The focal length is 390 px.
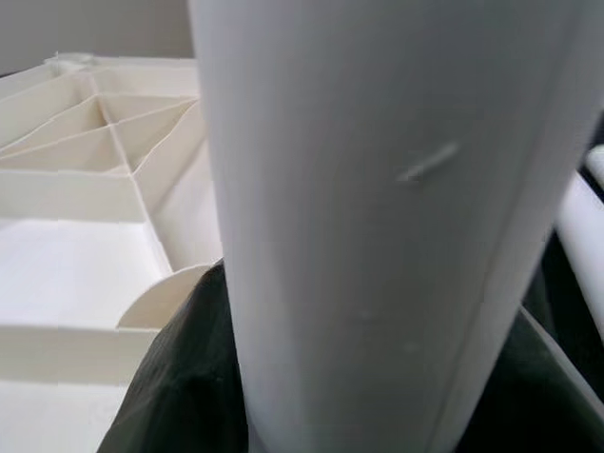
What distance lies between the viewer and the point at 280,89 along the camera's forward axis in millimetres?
45

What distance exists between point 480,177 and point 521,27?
0.017 metres

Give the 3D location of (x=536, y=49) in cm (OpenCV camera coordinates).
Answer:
(2.5, -1.9, 4.1)

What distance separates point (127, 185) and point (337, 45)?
0.641ft

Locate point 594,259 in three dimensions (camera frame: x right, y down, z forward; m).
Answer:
(0.134, 0.015, 0.174)

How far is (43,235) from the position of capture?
0.211 metres

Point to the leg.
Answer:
(378, 237)

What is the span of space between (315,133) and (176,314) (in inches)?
1.59

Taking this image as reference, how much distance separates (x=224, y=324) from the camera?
0.203 ft

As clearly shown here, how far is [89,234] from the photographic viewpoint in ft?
0.702

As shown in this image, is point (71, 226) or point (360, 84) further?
point (71, 226)

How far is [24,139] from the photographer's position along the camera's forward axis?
0.260 metres

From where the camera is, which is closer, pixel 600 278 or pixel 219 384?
pixel 219 384

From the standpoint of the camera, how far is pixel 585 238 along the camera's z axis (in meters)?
0.189

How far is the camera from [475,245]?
52mm

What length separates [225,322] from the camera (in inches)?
2.46
